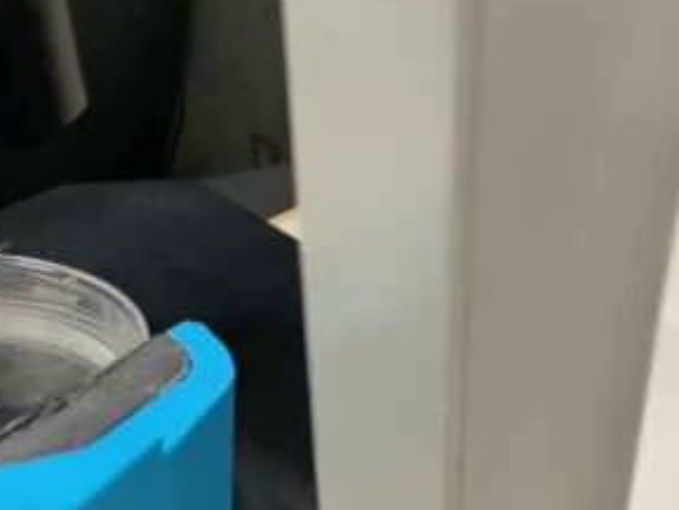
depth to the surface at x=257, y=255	29 cm.
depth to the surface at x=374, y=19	9 cm.
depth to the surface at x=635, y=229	12 cm.
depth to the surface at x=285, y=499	22 cm.
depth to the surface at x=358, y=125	10 cm.
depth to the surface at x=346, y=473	12 cm.
